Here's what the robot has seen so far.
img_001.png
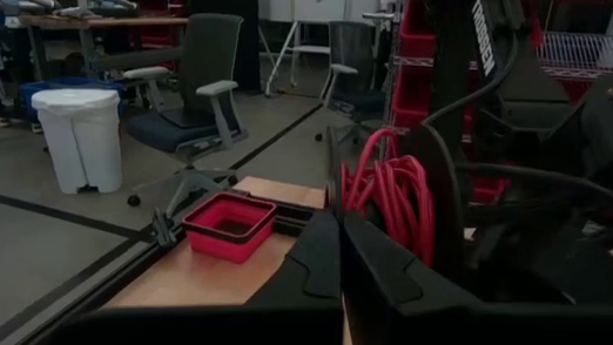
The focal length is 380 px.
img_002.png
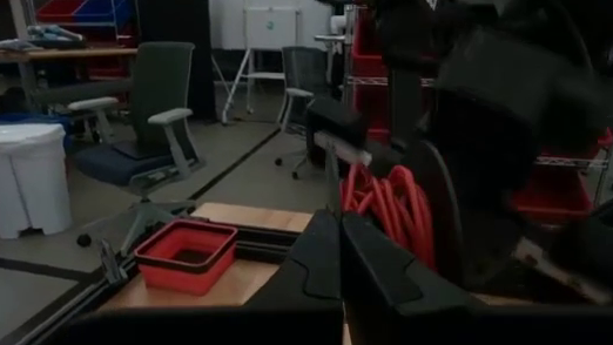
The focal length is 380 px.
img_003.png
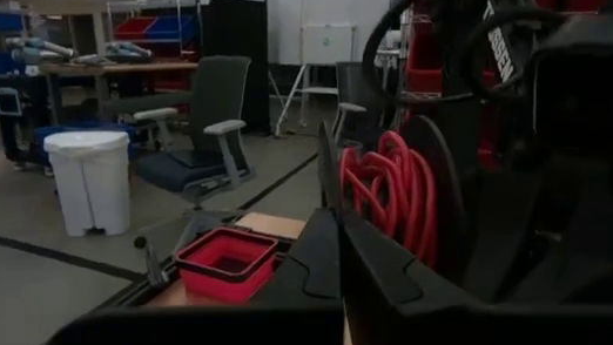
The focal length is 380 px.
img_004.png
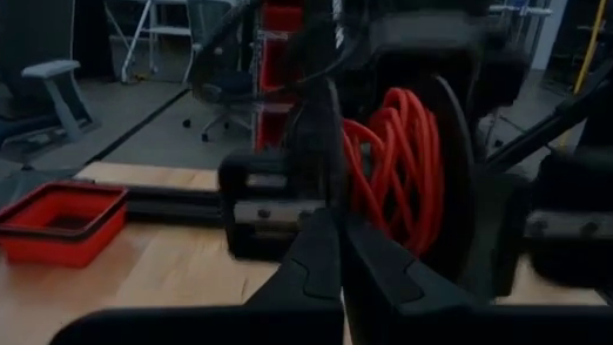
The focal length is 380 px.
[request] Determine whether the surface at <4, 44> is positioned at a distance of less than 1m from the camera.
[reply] Nope.
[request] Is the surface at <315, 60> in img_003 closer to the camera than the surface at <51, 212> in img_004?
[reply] Nope.
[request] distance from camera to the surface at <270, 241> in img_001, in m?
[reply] 0.6m.
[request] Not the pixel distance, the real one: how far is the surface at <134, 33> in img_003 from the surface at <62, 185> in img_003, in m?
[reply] 3.2m.
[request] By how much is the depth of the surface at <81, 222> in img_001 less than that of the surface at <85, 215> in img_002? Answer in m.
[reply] 0.4m.
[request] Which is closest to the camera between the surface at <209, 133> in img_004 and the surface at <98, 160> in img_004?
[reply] The surface at <98, 160> in img_004.
